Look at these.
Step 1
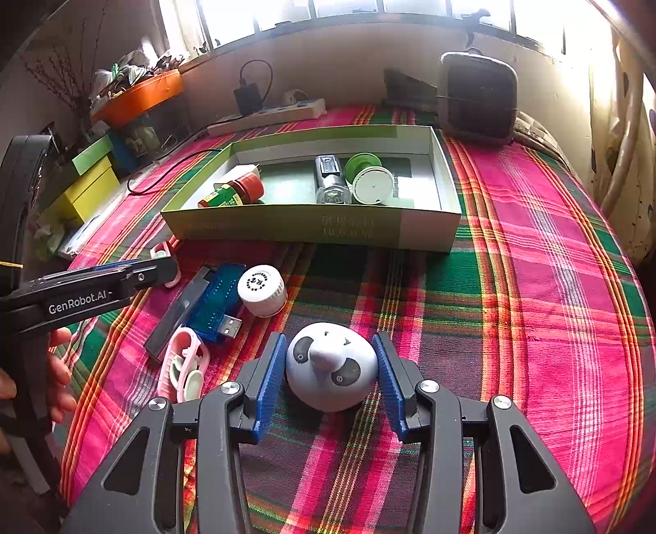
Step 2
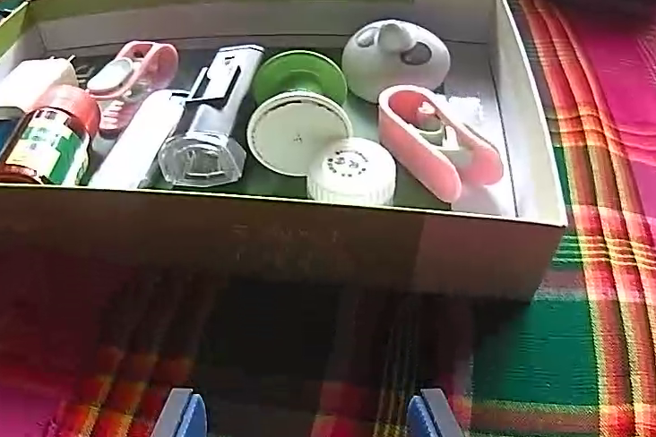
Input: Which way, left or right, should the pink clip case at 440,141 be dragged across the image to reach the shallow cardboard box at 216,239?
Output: left
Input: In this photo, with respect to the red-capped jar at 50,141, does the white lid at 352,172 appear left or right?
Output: right
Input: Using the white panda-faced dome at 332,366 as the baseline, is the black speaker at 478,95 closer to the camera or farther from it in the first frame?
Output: farther
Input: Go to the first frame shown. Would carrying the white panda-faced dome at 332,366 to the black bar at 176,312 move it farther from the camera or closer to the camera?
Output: farther
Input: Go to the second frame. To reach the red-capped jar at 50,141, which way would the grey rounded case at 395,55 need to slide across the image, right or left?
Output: left
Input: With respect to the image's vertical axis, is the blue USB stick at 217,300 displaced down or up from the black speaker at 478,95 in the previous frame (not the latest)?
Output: down
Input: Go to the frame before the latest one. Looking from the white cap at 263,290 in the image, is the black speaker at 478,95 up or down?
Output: up
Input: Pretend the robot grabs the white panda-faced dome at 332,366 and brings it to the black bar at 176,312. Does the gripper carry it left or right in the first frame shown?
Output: left
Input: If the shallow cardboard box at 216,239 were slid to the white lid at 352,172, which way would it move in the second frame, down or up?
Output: up
